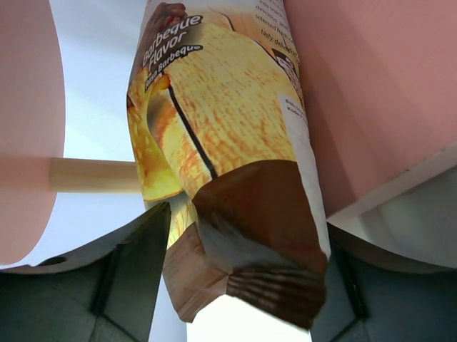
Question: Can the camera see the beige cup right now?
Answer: No

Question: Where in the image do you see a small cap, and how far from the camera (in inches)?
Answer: No small cap visible

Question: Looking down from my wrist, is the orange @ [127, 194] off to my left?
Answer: Can't see any orange

